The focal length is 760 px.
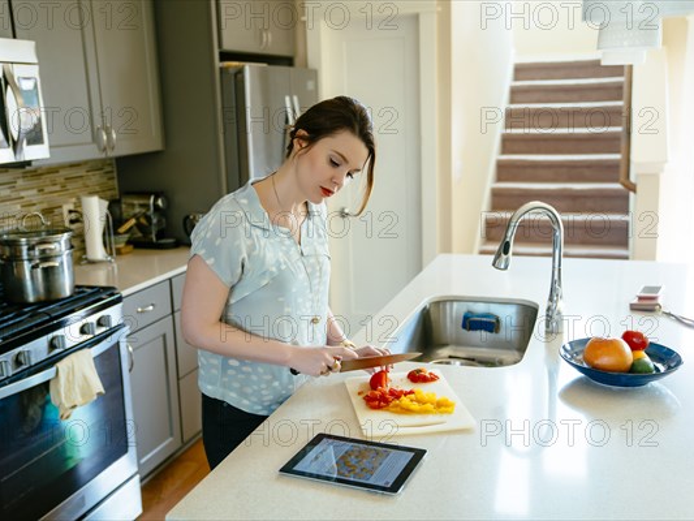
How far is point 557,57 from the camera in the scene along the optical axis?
7139 mm

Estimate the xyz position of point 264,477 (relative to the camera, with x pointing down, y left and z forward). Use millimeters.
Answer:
(386, 146, 1356)

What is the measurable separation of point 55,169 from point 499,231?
128 inches

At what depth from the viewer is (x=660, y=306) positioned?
7.80ft

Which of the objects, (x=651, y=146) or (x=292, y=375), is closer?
(x=292, y=375)

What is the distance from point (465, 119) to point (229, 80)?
1621 mm

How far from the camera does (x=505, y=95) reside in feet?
20.3

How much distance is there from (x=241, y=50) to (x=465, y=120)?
1.52 m

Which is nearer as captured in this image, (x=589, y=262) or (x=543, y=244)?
(x=589, y=262)

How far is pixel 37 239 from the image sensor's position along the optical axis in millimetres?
2458

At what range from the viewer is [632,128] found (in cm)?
469

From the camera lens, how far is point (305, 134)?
5.45ft

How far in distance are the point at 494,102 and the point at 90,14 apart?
338 cm

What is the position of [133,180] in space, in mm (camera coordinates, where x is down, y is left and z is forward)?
(-398, 1061, 3788)

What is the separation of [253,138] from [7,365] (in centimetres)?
173

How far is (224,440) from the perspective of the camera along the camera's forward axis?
1.79 metres

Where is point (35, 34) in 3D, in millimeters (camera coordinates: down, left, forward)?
(-817, 1126, 2757)

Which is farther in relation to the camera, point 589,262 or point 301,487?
point 589,262

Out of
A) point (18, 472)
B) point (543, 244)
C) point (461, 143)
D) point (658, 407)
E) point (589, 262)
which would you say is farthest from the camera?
point (543, 244)

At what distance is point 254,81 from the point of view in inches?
140

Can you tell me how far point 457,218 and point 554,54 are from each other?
11.9 ft

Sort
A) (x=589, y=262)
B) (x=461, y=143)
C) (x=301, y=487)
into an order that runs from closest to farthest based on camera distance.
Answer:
(x=301, y=487) → (x=589, y=262) → (x=461, y=143)

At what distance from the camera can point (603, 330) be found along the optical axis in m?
2.18
